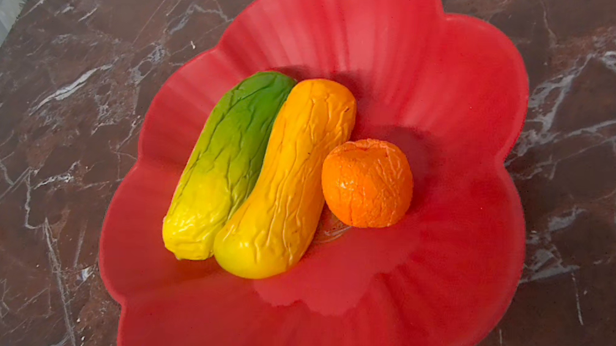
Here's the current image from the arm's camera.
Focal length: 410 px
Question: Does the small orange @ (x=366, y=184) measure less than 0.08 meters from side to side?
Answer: Yes.

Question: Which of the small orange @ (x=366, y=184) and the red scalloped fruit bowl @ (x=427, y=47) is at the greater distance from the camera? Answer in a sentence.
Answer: Between the red scalloped fruit bowl @ (x=427, y=47) and the small orange @ (x=366, y=184), the one that lies farther from the camera is the red scalloped fruit bowl.

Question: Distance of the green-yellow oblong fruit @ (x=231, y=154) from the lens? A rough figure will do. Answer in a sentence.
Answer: The green-yellow oblong fruit @ (x=231, y=154) is at a depth of 0.25 meters.

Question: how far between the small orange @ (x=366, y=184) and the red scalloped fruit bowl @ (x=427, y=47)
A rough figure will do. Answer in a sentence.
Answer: The 3D distance between the small orange @ (x=366, y=184) and the red scalloped fruit bowl @ (x=427, y=47) comes to 0.09 meters.

